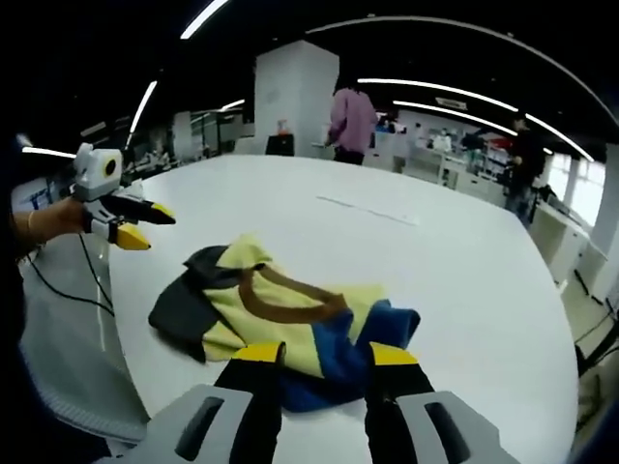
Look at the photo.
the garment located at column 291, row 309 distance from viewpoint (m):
0.191
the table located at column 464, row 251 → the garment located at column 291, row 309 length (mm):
372
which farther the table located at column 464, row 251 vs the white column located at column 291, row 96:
white column
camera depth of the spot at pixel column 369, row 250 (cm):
34.7
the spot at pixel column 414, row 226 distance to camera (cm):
43.8
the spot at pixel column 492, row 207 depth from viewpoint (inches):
26.7
